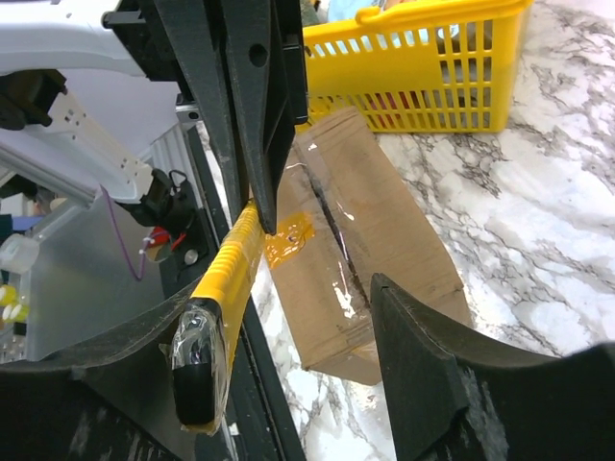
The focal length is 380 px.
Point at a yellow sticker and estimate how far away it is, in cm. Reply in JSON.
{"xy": [295, 230], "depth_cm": 38.6}
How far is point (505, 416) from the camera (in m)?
0.055
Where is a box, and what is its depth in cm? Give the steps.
Location: (351, 221)
Opposite edges: (280, 295), (418, 207)
Apparent size = √((418 - 280)² + (295 - 207)²) = 164 px
Physical size ≈ 15.2 cm
Distance from the camera = focal length × physical size / apparent size = 380 × 15.2 / 164 = 35.2 cm
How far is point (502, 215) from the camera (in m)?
0.480
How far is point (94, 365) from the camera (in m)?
0.067
